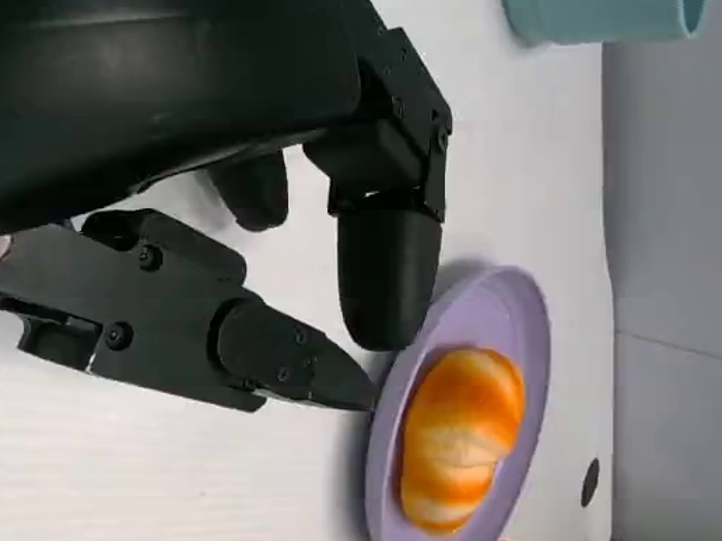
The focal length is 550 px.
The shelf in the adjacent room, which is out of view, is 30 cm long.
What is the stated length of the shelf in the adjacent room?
The shelf in the adjacent room is stated to be 30 cm long.
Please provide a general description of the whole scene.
A black, multi-fingered robotic gripper extends over a white surface towards a purple plate holding a golden-brown, bread-like item. Part of a teal, cup-like object is visible at the top of the view, and a grey panel or wall lies along the right side.
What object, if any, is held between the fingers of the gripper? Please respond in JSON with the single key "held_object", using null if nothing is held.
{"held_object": null}
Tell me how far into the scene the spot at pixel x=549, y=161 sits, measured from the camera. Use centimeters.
40 cm
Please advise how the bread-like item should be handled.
It should be grasped gently around its sides, as squeezing it hard could deform it.
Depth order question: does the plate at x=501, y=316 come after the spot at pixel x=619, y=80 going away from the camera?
nope
